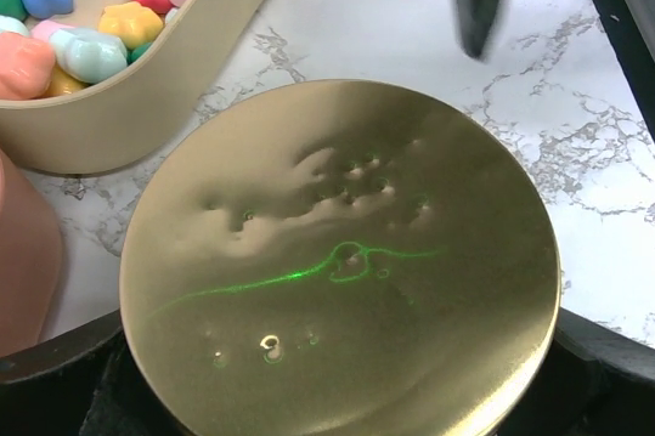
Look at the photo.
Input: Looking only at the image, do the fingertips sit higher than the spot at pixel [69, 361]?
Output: yes
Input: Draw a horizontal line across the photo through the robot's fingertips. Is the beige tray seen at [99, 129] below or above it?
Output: above
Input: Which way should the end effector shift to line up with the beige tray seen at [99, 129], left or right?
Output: left
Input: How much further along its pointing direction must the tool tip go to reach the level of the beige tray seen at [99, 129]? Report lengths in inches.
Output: 1.3 inches
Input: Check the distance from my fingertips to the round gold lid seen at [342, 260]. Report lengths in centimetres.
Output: 6.4 centimetres
